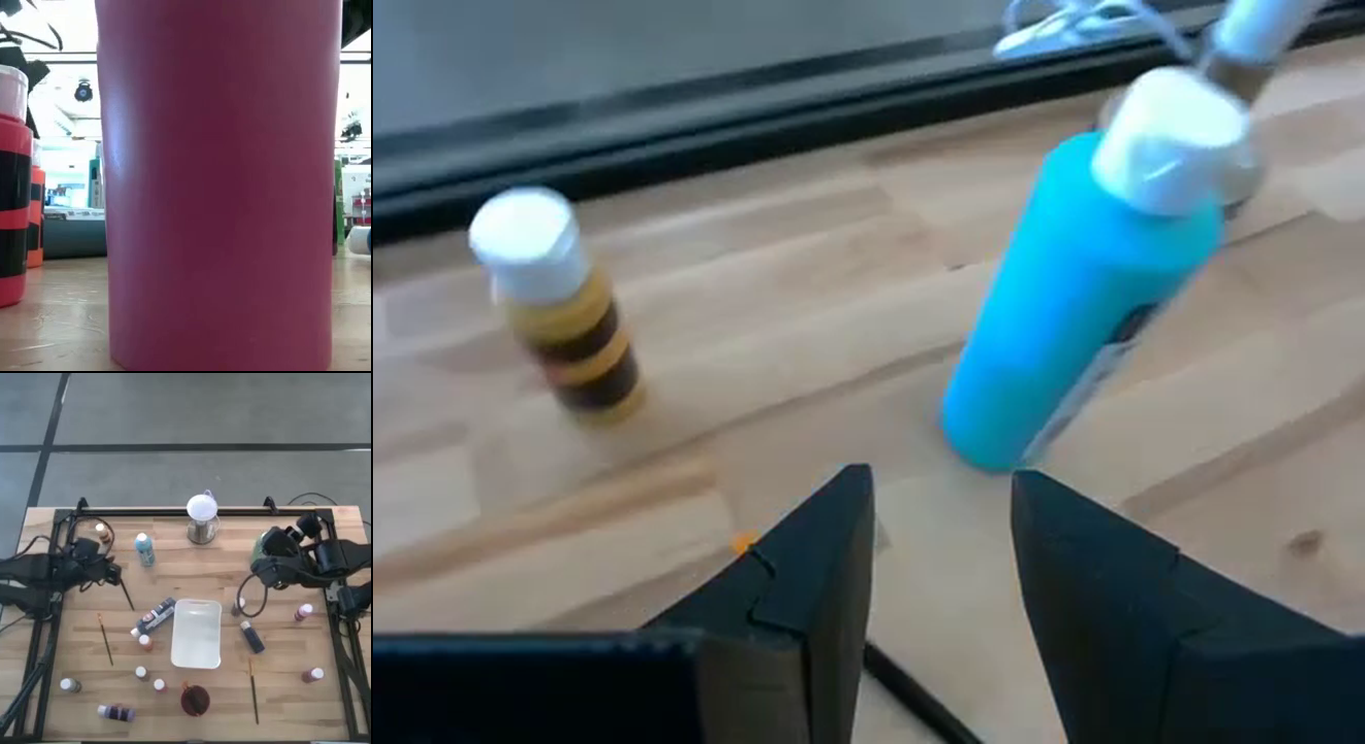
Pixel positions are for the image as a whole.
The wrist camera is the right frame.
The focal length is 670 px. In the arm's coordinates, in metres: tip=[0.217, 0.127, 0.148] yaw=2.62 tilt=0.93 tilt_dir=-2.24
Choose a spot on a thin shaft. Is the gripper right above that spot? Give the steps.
Thin shaft: pixel (910, 692)
Going straight down, the gripper lands at: (829, 658)
Offset right in the picture ~ 0.028 m
Offset up in the picture ~ -0.010 m
Picture right, in the arm's axes = (cos(yaw), sin(yaw)) = (cos(2.62), sin(2.62)) = (-0.867, 0.498)
Picture up, in the arm's axes = (-sin(yaw), cos(yaw)) = (-0.498, -0.867)
Move = offset right * picture right + offset up * picture up = 0.028 * (-0.867, 0.498) + (-0.010) * (-0.498, -0.867) = (-0.019, 0.023) m
New position = tip + move = (0.217, 0.127) + (-0.019, 0.023) = (0.198, 0.150) m
Length of the move = sqrt((-0.019)**2 + 0.023**2) = 0.030 m
Lined up (within 0.02 m)? 0.030 >= 0.02, so no
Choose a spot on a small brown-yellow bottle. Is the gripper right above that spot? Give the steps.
Small brown-yellow bottle: pixel (558, 311)
Going straight down, the gripper lands at: (829, 658)
Offset right in the picture ~ -0.096 m
Offset up in the picture ~ 0.082 m
Picture right, in the arm's axes = (cos(yaw), sin(yaw)) = (cos(2.62), sin(2.62)) = (-0.867, 0.498)
Picture up, in the arm's axes = (-sin(yaw), cos(yaw)) = (-0.498, -0.867)
Move = offset right * picture right + offset up * picture up = -0.096 * (-0.867, 0.498) + 0.082 * (-0.498, -0.867) = (0.042, -0.119) m
New position = tip + move = (0.217, 0.127) + (0.042, -0.119) = (0.259, 0.008) m
Length of the move = sqrt(0.042**2 + (-0.119)**2) = 0.126 m
Lined up (within 0.02 m)? 0.126 >= 0.02, so no
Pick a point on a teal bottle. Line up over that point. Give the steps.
Teal bottle: pixel (1084, 289)
Going straight down, the gripper lands at: (829, 658)
Offset right in the picture ~ 0.047 m
Offset up in the picture ~ 0.069 m
Picture right, in the arm's axes = (cos(yaw), sin(yaw)) = (cos(2.62), sin(2.62)) = (-0.867, 0.498)
Picture up, in the arm's axes = (-sin(yaw), cos(yaw)) = (-0.498, -0.867)
Move = offset right * picture right + offset up * picture up = 0.047 * (-0.867, 0.498) + 0.069 * (-0.498, -0.867) = (-0.075, -0.036) m
New position = tip + move = (0.217, 0.127) + (-0.075, -0.036) = (0.142, 0.091) m
Length of the move = sqrt((-0.075)**2 + (-0.036)**2) = 0.083 m
Already lined up (within 0.02 m)? 0.083 >= 0.02, so no
